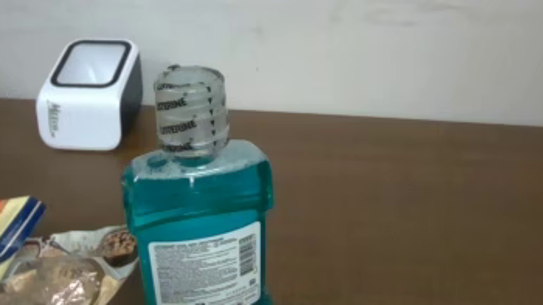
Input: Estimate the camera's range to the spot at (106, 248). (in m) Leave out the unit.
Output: 0.343
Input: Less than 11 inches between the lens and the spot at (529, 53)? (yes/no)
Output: no
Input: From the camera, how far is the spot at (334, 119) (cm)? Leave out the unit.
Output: 61.7
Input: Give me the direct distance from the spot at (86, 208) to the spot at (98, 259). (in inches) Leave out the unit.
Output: 4.9
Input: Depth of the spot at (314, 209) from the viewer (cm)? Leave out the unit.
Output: 44.3
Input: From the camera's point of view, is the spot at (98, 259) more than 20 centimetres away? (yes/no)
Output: yes
